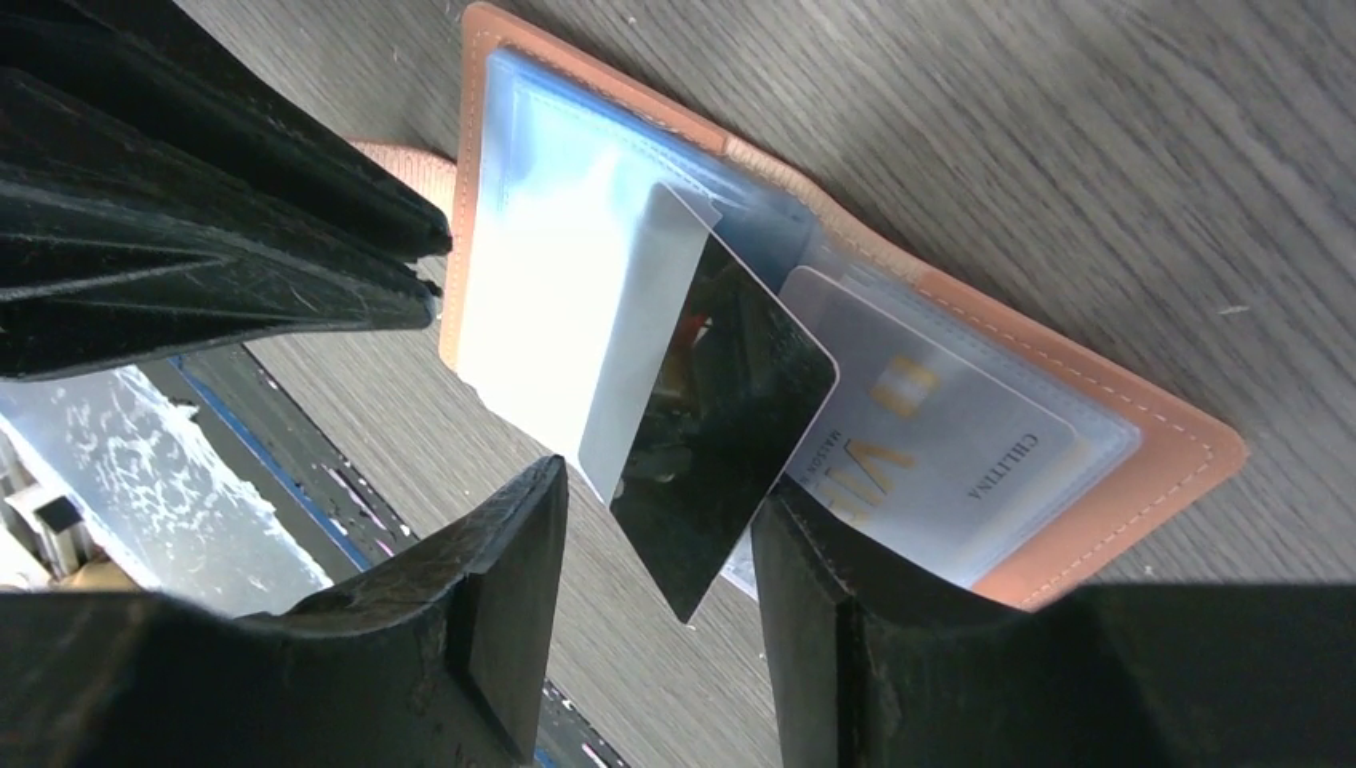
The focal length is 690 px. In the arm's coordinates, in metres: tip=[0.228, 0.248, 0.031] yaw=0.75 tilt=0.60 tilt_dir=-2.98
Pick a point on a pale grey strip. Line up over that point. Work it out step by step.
Pale grey strip: pixel (643, 340)
Spot straight below the gripper: (655, 476)
Error right in the picture ≈ -0.007 m
Error up in the picture ≈ 0.028 m
Picture right, in the arm's axes = (cos(yaw), sin(yaw)) = (cos(0.75), sin(0.75)) = (0.732, 0.682)
Picture up, in the arm's axes = (-sin(yaw), cos(yaw)) = (-0.682, 0.732)
Move = error right · picture right + error up · picture up = -0.007 · (0.732, 0.682) + 0.028 · (-0.682, 0.732) = (-0.024, 0.016) m
Goal = tip + move = (0.228, 0.248) + (-0.024, 0.016) = (0.204, 0.264) m
Length of the move = √((-0.024)² + 0.016²) = 0.029 m
Already lined up (within 0.02 m)? 0.029 ≥ 0.02, so no
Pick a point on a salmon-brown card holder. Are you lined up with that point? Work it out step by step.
Salmon-brown card holder: pixel (1104, 512)
Spot straight below the gripper: (655, 476)
Error right in the picture ≈ 0.082 m
Error up in the picture ≈ 0.011 m, ignoring height (the point only appears below the landing spot because of the viewpoint)
Picture right, in the arm's axes = (cos(yaw), sin(yaw)) = (cos(0.75), sin(0.75)) = (0.732, 0.682)
Picture up, in the arm's axes = (-sin(yaw), cos(yaw)) = (-0.682, 0.732)
Move = error right · picture right + error up · picture up = 0.082 · (0.732, 0.682) + 0.011 · (-0.682, 0.732) = (0.053, 0.064) m
Goal = tip + move = (0.228, 0.248) + (0.053, 0.064) = (0.281, 0.312) m
Length of the move = √(0.053² + 0.064²) = 0.083 m
Lined up (within 0.02 m)? 0.083 ≥ 0.02, so no
